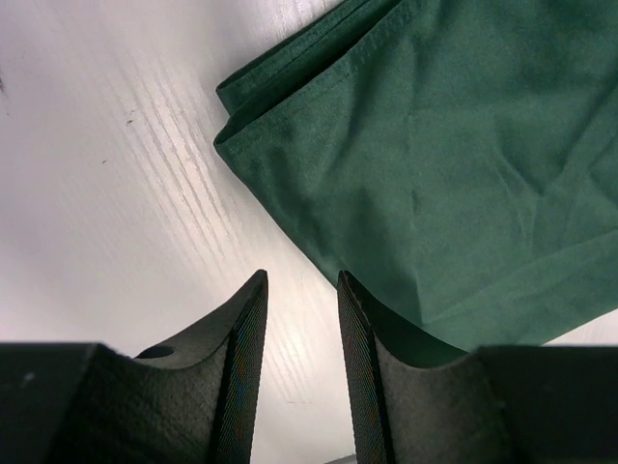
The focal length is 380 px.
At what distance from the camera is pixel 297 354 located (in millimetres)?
229

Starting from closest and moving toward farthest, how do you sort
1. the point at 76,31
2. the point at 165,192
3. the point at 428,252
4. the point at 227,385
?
the point at 227,385 < the point at 76,31 < the point at 165,192 < the point at 428,252

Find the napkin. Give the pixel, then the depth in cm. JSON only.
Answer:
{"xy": [434, 155], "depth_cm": 17.2}

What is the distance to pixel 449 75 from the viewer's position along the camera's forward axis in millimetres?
154

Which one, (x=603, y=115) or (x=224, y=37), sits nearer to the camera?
(x=224, y=37)

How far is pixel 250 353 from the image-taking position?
0.097 metres

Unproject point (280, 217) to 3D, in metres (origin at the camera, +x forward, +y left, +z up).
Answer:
(0.170, 0.013, 0.007)

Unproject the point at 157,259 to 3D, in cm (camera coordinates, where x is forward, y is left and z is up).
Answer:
(17.9, 7.2, -1.2)

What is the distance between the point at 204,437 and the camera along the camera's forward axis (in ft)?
0.208

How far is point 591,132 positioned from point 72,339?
27.8cm

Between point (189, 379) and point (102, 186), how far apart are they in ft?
0.438

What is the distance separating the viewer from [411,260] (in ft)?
0.658

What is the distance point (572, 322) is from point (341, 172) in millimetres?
200

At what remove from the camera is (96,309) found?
0.617 ft

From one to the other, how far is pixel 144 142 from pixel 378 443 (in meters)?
0.135

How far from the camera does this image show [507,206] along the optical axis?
193 mm

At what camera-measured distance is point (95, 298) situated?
18.4cm

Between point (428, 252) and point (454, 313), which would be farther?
point (454, 313)
